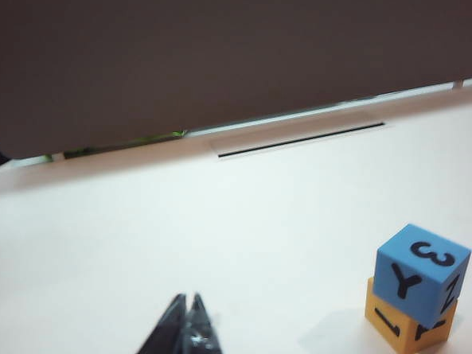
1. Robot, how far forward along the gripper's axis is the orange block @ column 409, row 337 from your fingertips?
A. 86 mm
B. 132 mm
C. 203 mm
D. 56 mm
B
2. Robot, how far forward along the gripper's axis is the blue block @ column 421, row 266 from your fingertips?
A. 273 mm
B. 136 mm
B
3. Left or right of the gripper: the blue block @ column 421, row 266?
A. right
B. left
A
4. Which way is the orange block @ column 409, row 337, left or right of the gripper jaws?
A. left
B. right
B
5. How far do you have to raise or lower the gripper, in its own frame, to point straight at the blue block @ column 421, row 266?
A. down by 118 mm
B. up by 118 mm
A
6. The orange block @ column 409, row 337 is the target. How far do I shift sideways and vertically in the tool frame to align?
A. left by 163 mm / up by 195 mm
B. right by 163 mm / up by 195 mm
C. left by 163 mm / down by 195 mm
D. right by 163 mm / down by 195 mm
D
